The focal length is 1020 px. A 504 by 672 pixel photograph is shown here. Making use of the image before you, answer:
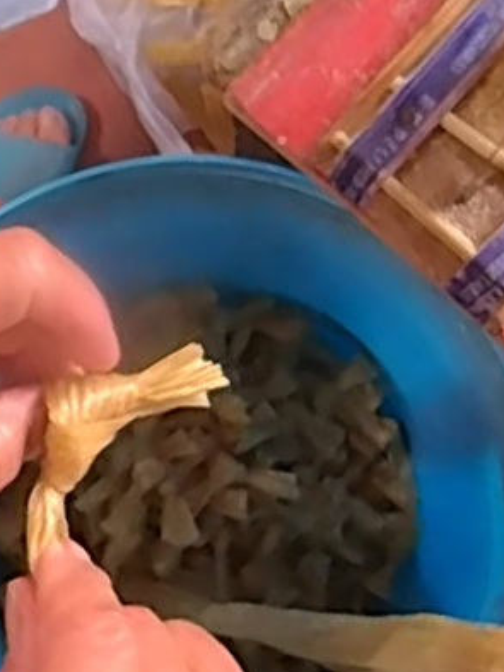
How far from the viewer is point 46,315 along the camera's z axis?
255 mm

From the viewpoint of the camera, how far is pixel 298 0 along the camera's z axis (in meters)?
0.37

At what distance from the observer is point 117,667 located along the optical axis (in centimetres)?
23.5

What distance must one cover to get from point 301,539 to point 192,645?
404mm

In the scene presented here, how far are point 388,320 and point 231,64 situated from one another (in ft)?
0.92

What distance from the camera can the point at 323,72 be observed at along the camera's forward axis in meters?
0.36

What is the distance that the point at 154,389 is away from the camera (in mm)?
287

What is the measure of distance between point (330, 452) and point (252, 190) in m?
0.26

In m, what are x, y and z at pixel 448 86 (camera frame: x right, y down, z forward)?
(0.066, -0.084, 0.335)

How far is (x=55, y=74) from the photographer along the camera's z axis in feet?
2.65

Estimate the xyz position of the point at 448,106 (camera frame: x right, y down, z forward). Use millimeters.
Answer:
(65, -76, 334)

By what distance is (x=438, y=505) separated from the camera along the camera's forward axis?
2.079 ft

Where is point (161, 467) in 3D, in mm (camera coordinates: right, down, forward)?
(-50, 72, 578)

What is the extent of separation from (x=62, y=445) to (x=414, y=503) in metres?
0.43

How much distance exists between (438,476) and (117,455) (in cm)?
19.9

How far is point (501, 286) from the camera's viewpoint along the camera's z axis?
0.33 meters

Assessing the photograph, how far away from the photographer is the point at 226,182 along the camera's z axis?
0.45 metres

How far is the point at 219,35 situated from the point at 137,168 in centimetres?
8.7
